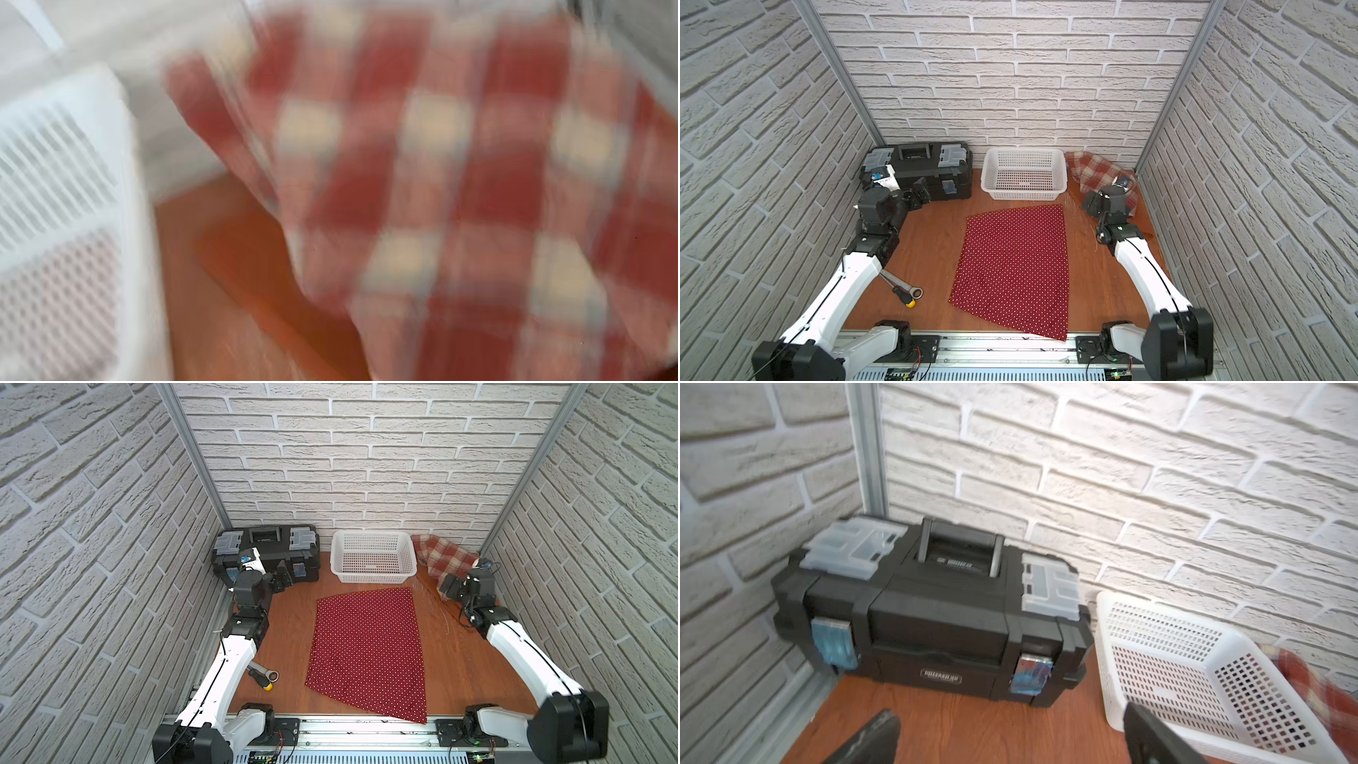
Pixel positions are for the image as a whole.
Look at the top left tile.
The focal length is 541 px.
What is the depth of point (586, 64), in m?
0.363
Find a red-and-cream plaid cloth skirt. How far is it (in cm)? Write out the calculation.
Position in the image: (465, 209)
Edges: (306, 297), (637, 73)
Apparent span = sqrt((637 - 306)^2 + (297 - 73)^2) = 400 px
Physical span: about 25.5 cm
Distance = focal length * physical span / apparent span = 541 * 25.5 / 400 = 34.5 cm
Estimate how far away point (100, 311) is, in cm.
39.4
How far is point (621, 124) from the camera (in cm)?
33.8
